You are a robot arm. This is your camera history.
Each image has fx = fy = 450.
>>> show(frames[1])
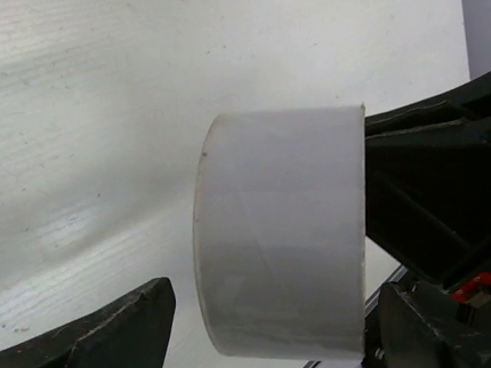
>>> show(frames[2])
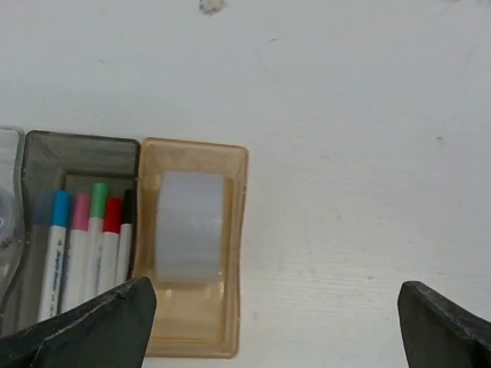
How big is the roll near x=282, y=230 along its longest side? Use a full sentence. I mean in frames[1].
Measured along its longest side, the roll near x=282, y=230 is about 0.077 m.

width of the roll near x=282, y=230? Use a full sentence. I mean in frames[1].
Width-wise, the roll near x=282, y=230 comes in at 0.047 m.

